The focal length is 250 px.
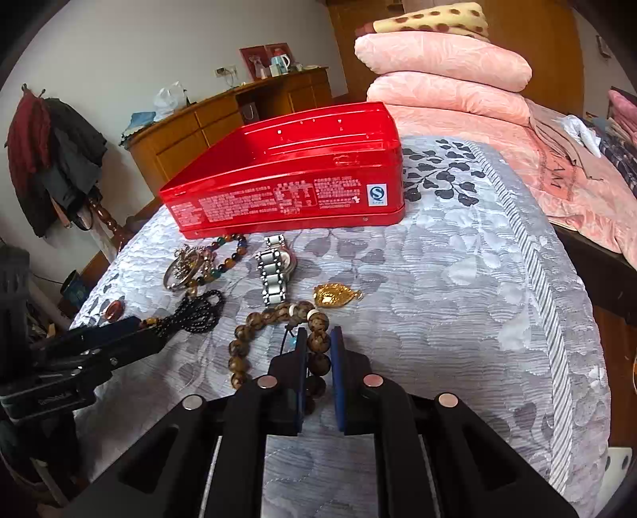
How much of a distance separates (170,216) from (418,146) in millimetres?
394

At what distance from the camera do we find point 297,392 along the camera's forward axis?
7.7 centimetres

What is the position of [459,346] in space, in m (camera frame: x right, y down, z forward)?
(0.080, 0.042, 0.118)

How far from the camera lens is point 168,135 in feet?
3.799

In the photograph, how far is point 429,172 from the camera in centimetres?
25.1

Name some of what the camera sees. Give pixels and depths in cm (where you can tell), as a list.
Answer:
- wristwatch (275, 271): 16.6 cm
- gold pendant (337, 295): 15.7 cm
- brown wooden bead bracelet (275, 314)

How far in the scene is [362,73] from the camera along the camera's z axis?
2.886 meters

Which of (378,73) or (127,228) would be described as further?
(127,228)

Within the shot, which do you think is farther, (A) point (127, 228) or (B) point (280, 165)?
(A) point (127, 228)

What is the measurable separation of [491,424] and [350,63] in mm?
4399

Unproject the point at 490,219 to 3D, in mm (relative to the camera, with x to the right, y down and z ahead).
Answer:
(156, -47, 179)

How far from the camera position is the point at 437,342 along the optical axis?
123mm

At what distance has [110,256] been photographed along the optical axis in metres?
1.220

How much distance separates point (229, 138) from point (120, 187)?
67.69 inches

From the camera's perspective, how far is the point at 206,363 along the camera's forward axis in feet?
0.476

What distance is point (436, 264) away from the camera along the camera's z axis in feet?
0.523

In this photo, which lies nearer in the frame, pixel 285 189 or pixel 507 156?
pixel 285 189

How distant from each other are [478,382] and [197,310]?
199 mm
